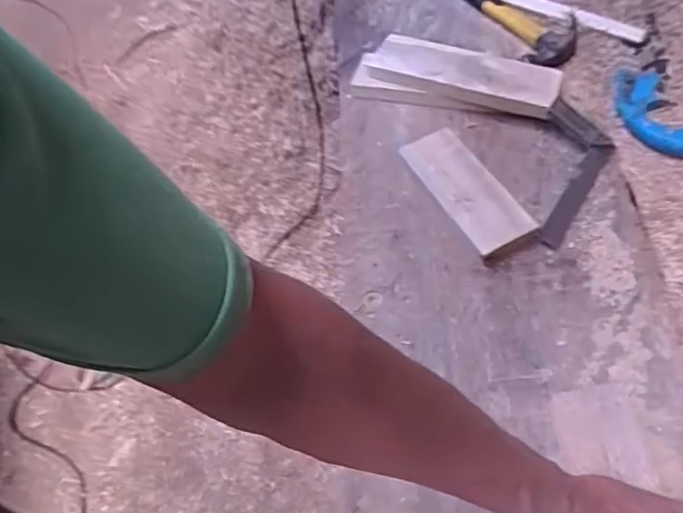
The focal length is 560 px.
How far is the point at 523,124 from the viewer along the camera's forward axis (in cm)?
74.2

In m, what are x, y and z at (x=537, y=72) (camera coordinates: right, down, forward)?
(0.257, -0.235, 0.731)

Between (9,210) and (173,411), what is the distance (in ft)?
4.258

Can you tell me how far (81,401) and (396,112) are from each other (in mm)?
1158

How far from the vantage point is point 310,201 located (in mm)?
1506

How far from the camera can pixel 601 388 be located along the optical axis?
0.476 meters

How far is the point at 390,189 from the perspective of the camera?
2.334 ft

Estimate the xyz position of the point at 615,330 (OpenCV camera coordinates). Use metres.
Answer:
(0.282, 0.074, 0.529)

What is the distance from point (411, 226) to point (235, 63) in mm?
897

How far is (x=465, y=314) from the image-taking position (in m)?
0.583

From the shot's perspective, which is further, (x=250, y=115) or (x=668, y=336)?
(x=250, y=115)

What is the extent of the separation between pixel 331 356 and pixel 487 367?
0.993 feet

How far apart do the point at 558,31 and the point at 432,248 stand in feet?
1.357

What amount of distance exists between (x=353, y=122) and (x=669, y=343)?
52.4cm

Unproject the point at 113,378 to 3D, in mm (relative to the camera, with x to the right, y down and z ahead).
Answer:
(-541, 311, 1505)

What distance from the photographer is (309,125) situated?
1404 mm

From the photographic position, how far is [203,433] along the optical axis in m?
1.379

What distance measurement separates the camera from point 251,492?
1.275m

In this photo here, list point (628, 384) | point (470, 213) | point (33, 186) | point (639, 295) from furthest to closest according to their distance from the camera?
point (470, 213) → point (639, 295) → point (628, 384) → point (33, 186)

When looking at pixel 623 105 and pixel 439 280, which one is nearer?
pixel 439 280

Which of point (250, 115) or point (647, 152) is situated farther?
point (250, 115)

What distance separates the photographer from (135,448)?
4.609 ft

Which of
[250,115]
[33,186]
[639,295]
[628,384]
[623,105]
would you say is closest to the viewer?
[33,186]
